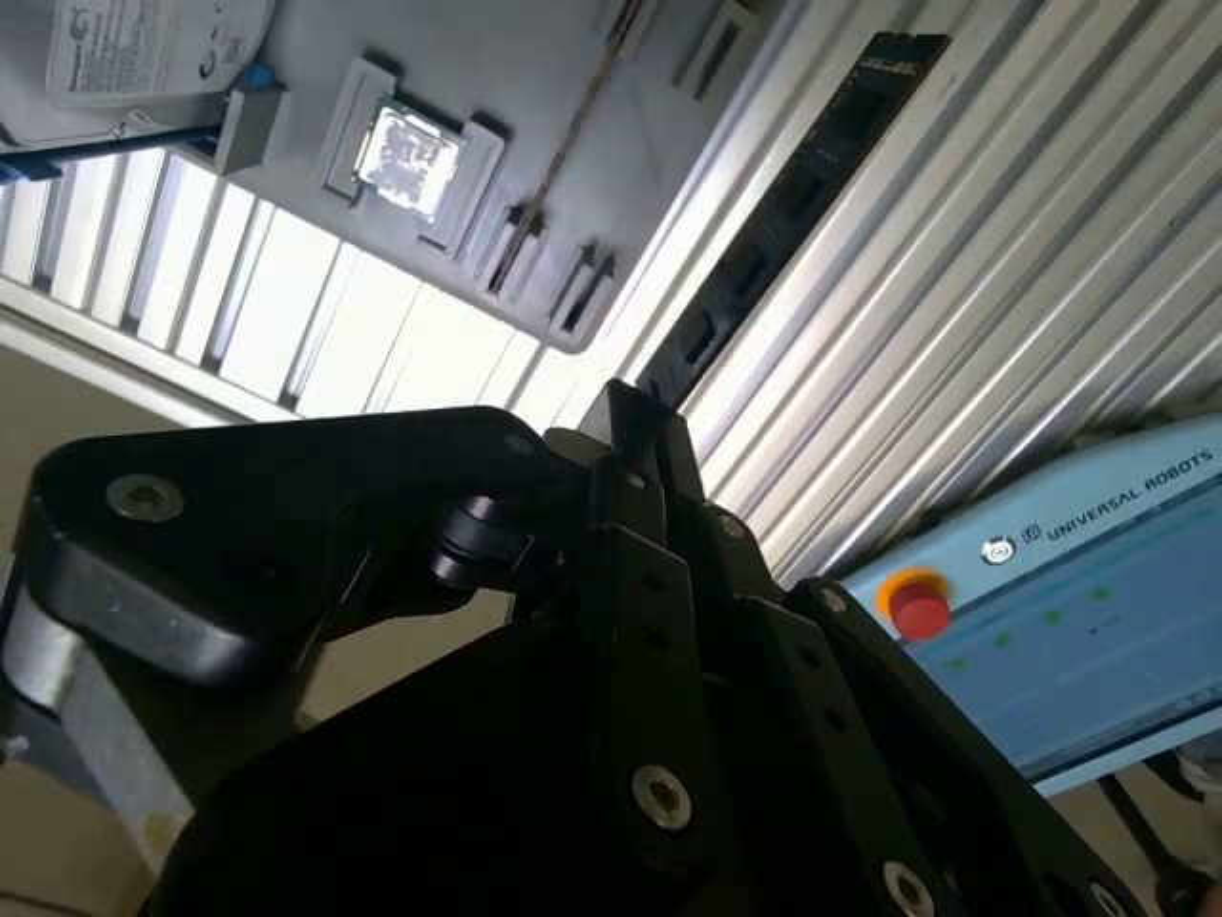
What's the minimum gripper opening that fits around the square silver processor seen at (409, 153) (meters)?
Close to 0.036 meters.

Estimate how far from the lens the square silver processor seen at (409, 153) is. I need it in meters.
Approximately 0.301 meters.

